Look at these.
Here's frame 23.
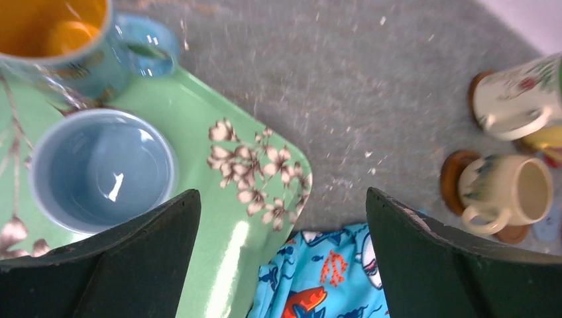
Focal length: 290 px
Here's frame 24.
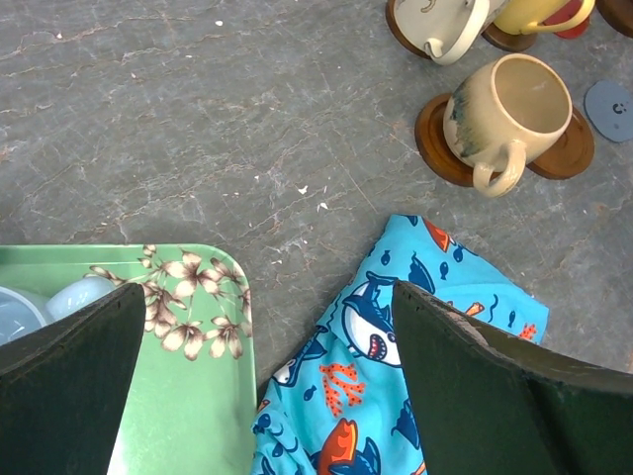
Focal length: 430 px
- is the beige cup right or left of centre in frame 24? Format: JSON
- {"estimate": "right"}
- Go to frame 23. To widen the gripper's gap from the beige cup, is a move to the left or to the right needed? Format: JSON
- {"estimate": "left"}
